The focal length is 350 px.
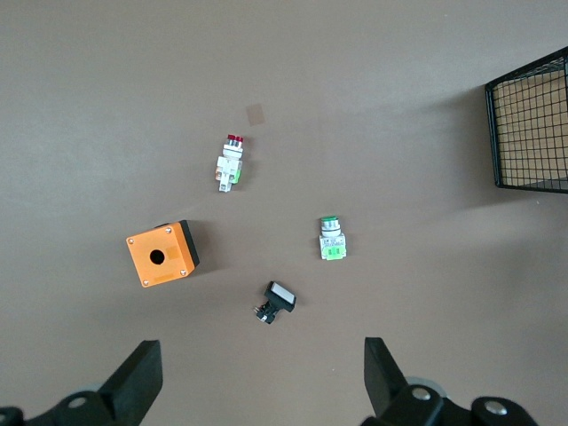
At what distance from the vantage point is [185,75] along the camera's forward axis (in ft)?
1.67

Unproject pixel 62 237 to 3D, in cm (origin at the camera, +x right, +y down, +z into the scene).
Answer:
(-36.2, 3.3, 55.0)

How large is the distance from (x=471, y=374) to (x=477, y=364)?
19mm

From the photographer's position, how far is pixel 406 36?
1.625 ft

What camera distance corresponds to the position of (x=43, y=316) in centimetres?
57.1

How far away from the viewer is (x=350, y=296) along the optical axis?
55.4 centimetres

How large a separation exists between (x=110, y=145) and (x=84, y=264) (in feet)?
0.65

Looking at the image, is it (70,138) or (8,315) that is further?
(8,315)

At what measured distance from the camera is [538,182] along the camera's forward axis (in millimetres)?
503

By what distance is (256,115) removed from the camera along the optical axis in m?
0.52

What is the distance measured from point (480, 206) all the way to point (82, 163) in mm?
622

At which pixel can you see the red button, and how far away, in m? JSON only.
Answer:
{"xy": [232, 161], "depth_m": 0.494}

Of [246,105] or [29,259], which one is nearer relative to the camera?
[246,105]

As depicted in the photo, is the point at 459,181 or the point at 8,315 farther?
the point at 8,315

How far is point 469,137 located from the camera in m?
0.51

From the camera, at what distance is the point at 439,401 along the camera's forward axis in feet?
0.33

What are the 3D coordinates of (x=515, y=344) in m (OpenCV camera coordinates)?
(0.376, 0.210, 0.560)

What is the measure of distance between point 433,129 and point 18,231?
673 millimetres
